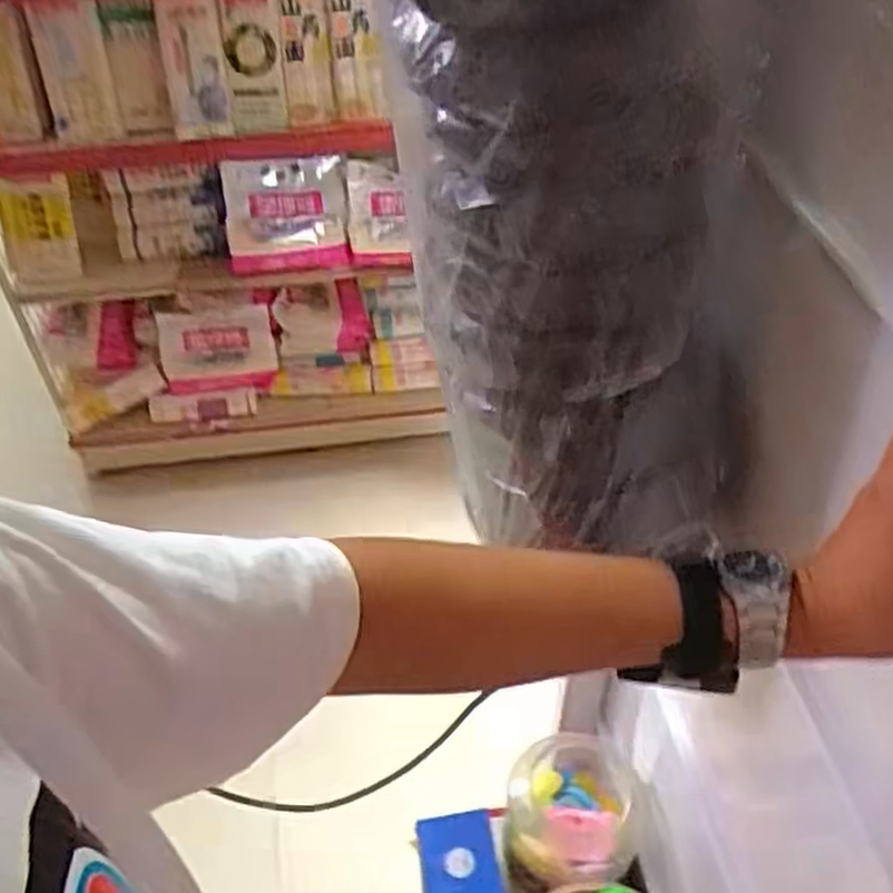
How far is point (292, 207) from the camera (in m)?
1.715
